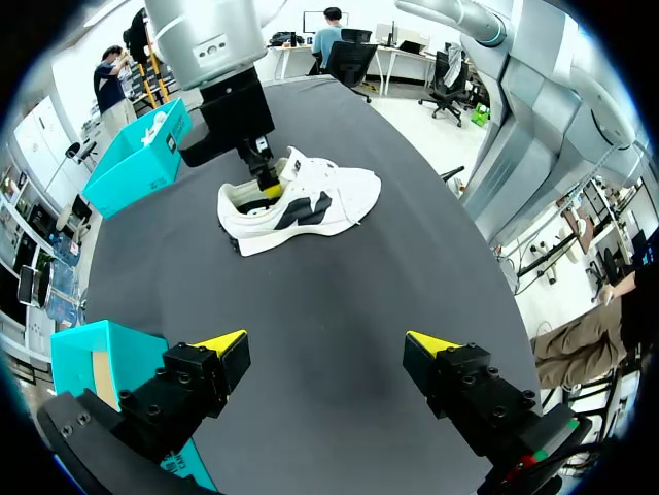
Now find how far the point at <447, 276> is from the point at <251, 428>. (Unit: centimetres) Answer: About 40.5 cm.
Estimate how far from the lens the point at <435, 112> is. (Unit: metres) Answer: About 2.157 m.
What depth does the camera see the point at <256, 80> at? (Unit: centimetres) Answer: About 15.4 cm.
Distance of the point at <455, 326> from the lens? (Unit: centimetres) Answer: About 30.5 cm.
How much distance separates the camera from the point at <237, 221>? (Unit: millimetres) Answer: About 308 mm.
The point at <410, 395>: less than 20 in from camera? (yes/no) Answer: Yes.
